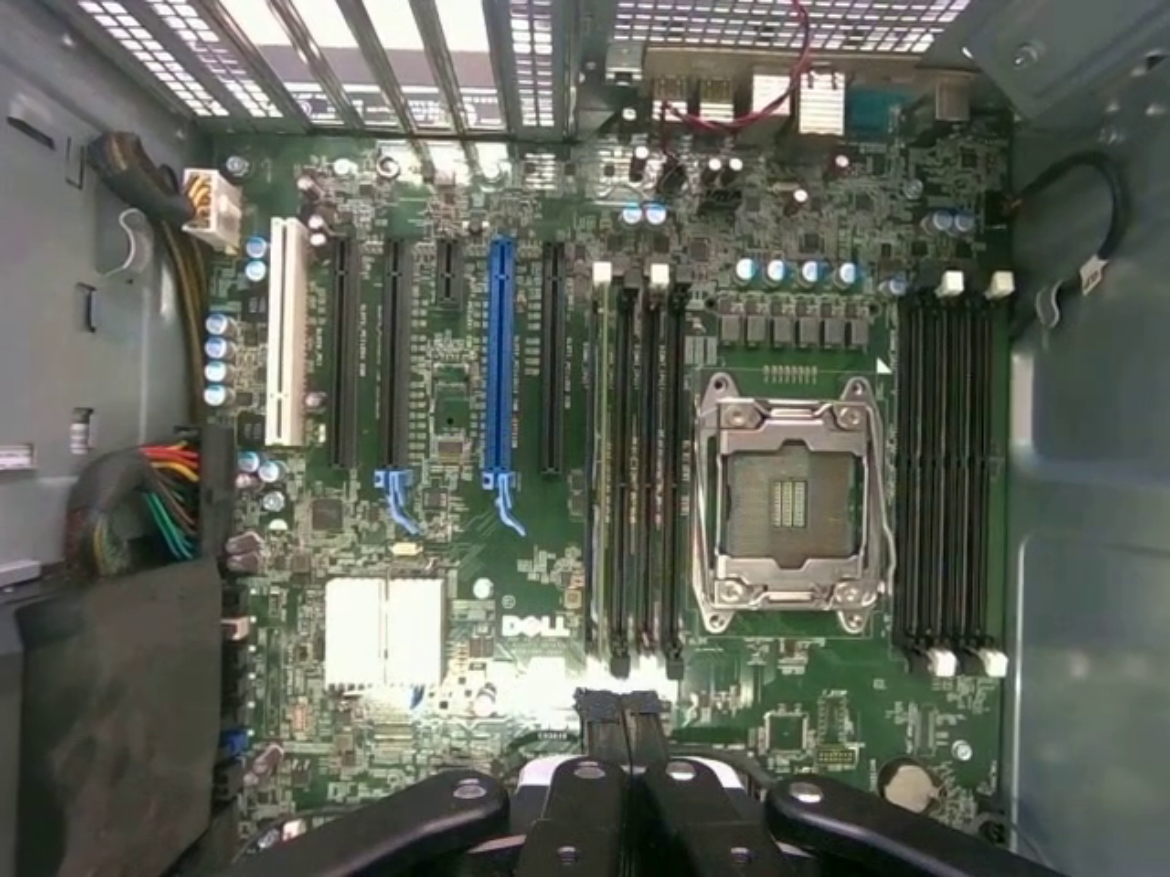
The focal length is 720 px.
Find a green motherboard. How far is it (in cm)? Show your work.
Location: (436, 585)
Opposite edges: (241, 465), (1002, 470)
Size in pixels = sqrt((1002 - 241)^2 + (470 - 465)^2) = 761 px
Physical size: about 30.7 cm
Depth = focal length * physical size / size in pixels = 720 * 30.7 / 761 = 29.0 cm
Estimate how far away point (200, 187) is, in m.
0.260
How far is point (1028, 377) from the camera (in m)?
0.291
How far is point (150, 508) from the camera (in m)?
0.246
